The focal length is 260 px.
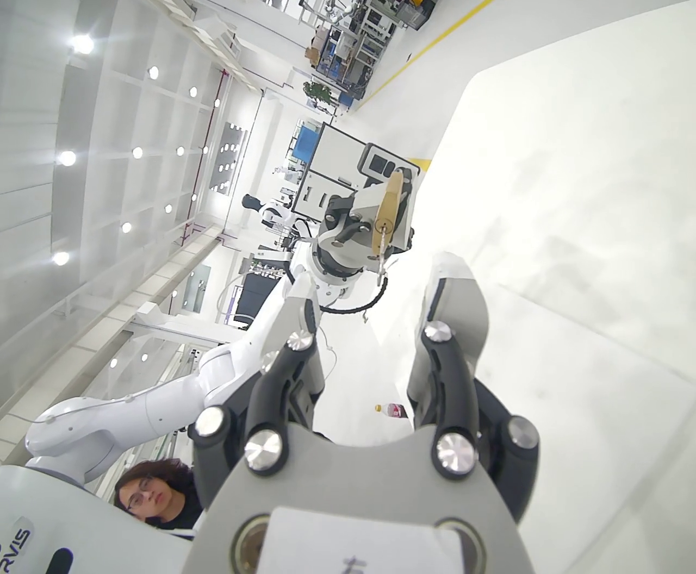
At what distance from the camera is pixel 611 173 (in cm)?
23.8

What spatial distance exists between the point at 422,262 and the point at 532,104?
0.28 meters

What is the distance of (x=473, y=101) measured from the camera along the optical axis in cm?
49.1

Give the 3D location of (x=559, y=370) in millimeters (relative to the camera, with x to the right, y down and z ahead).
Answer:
(179, 84, 234)

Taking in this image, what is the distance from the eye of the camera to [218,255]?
5.79 meters

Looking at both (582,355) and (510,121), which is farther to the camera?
(510,121)

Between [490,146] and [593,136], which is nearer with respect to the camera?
[593,136]

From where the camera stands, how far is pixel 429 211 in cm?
53.3

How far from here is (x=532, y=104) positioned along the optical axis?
0.35 m

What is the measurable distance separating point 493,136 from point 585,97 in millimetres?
138

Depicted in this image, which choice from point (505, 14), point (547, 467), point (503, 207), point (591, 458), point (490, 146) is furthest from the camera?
point (505, 14)

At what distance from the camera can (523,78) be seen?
1.252ft

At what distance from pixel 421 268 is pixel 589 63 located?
0.35 meters

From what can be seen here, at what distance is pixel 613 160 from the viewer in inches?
9.42

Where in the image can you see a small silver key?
(380, 276)

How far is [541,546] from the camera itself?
0.658 ft

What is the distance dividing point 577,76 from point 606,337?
0.31 m

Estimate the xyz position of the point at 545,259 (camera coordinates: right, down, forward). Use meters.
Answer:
(0.196, -0.019, 0.278)
